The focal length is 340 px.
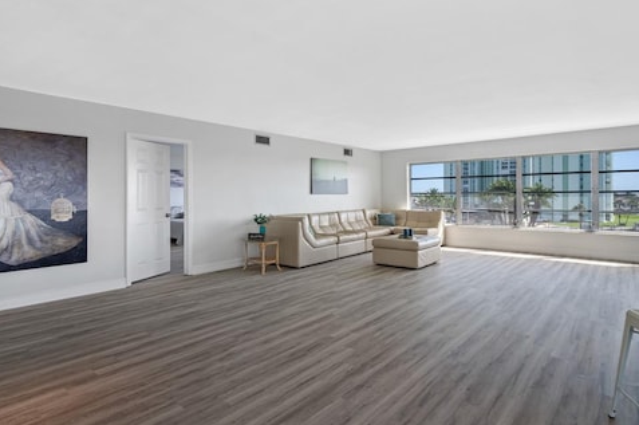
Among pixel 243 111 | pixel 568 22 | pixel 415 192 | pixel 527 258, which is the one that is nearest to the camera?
pixel 568 22

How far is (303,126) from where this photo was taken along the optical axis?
21.1 ft

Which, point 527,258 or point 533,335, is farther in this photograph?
point 527,258

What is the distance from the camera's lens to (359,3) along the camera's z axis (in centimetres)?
215

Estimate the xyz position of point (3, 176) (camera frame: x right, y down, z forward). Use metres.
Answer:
(-3.64, -0.46, 4.45)

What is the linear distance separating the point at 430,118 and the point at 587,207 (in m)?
4.30

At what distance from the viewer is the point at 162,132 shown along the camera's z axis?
5654 mm

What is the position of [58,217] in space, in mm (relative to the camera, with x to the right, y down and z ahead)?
(-3283, 34, 4817)

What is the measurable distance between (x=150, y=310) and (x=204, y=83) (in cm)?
271

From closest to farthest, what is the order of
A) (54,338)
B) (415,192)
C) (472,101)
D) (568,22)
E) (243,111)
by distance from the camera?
(568,22) < (54,338) < (472,101) < (243,111) < (415,192)

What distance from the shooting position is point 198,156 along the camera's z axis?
20.0ft

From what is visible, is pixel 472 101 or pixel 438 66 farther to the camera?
pixel 472 101

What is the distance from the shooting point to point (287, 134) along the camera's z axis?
7333 millimetres

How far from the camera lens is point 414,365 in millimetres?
2626

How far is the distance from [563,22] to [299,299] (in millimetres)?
3937

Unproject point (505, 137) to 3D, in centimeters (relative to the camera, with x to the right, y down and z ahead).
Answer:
(433, -175, 722)

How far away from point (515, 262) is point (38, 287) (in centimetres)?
736

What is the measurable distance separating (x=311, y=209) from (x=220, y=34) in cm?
560

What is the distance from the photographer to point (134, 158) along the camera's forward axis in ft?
18.2

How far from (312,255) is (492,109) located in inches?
160

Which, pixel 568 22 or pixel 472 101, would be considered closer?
pixel 568 22

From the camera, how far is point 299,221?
639 centimetres

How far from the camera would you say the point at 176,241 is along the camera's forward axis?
10041 mm
